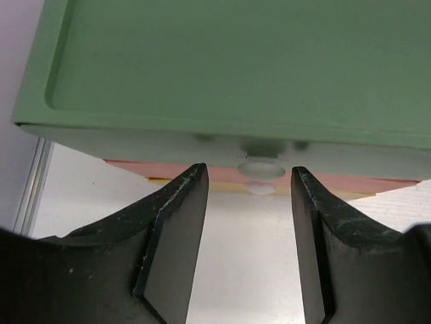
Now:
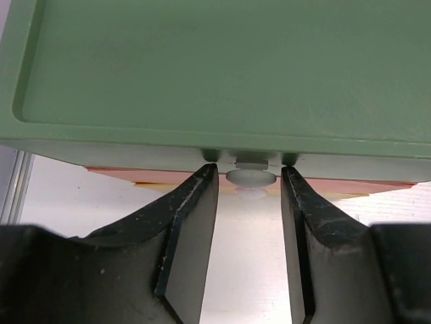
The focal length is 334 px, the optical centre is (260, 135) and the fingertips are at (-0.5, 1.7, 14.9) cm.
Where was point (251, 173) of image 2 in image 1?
[261, 165]
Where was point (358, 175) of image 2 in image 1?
[363, 171]
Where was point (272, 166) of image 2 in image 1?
[282, 160]
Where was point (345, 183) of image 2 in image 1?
[352, 180]
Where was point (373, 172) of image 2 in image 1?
[378, 166]
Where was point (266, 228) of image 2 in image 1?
[275, 226]
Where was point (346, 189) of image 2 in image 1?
[353, 187]
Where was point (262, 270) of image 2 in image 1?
[270, 268]
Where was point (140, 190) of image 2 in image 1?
[152, 186]
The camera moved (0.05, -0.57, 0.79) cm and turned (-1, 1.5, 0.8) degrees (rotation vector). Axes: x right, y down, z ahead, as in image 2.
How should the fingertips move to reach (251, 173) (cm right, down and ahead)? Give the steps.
Match in image 1: (261, 165)
Lens distortion: small
With the camera's turn undone = (261, 165) rotated by (1, -1.5, -0.8) degrees = (253, 159)
Disparity in y = 159 − 173 = -14 px
Pixels from centre = 159 − 135 = 24 px
Depth = (focal length × move down − pixels from centre × move ahead) / disparity = (334 × (-0.57) − 24 × 0.79) / (-14) = (-190.38 − 18.96) / (-14) = -209.34 / (-14) = 15.0 cm
Right of the camera = (x − centre x) × depth / focal length = (251 − 260) × 15.0 / 334 = -0.4 cm
Down from the camera = (y − centre y) × depth / focal length = (173 − 135) × 15.0 / 334 = 1.7 cm
Offset = (right, down, depth) − fingertips = (-0.4, 1.7, 15.0) − (-0.5, 1.7, 14.9) = (0.1, 0.0, 0.1) cm
Between the fingers? yes
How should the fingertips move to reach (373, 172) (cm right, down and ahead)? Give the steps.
Match in image 1: (378, 166)
Lens distortion: small
With the camera's turn undone = (378, 166) rotated by (1, -1.5, -0.8) degrees = (368, 158)
Disparity in y = 158 − 172 = -14 px
Pixels from centre = 158 − 135 = 23 px
Depth = (focal length × move down − pixels from centre × move ahead) / disparity = (334 × (-0.57) − 23 × 0.79) / (-14) = (-190.38 − 18.17) / (-14) = -208.55 / (-14) = 14.9 cm
Right of the camera = (x − centre x) × depth / focal length = (373 − 260) × 14.9 / 334 = 5.0 cm
Down from the camera = (y − centre y) × depth / focal length = (172 − 135) × 14.9 / 334 = 1.7 cm
Offset = (right, down, depth) − fingertips = (5.0, 1.7, 14.9) − (-0.5, 1.7, 14.9) = (5.5, 0.0, 0.0) cm
Between the fingers? no
